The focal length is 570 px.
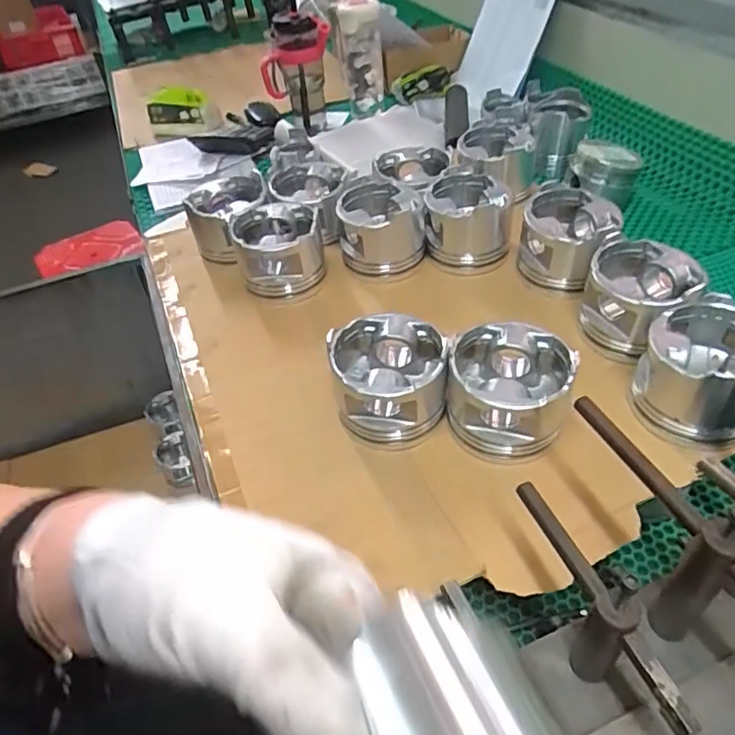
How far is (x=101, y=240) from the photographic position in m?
1.632

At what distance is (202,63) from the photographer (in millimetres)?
1521

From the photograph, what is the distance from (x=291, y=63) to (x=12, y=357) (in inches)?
32.03

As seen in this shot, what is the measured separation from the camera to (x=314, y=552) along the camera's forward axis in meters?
0.186

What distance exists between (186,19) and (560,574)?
1.903 metres

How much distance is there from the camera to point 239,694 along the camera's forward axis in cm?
14.5

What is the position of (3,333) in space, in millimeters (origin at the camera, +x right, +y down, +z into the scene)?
(-721, -68, 1125)

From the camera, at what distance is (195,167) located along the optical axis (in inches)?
42.62

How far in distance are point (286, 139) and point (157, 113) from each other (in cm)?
39.2

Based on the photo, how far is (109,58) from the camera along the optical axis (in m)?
1.837

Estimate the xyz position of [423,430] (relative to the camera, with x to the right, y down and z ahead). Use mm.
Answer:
(50, 56, 501)

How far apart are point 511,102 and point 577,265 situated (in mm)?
617

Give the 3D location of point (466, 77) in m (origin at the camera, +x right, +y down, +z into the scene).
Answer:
(0.230, -0.671, 1.312)

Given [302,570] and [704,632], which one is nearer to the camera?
[302,570]

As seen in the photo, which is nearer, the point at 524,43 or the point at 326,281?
the point at 326,281

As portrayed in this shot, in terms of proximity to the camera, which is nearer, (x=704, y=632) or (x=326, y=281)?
(x=704, y=632)

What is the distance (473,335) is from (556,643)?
250 millimetres

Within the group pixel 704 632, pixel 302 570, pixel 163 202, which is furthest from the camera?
pixel 163 202

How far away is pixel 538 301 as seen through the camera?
654 millimetres

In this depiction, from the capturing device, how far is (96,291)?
1.126 meters

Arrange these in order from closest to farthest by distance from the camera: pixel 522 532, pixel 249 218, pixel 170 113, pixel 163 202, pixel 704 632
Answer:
1. pixel 704 632
2. pixel 522 532
3. pixel 249 218
4. pixel 163 202
5. pixel 170 113

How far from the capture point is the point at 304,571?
179 mm

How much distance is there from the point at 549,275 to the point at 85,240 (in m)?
1.443
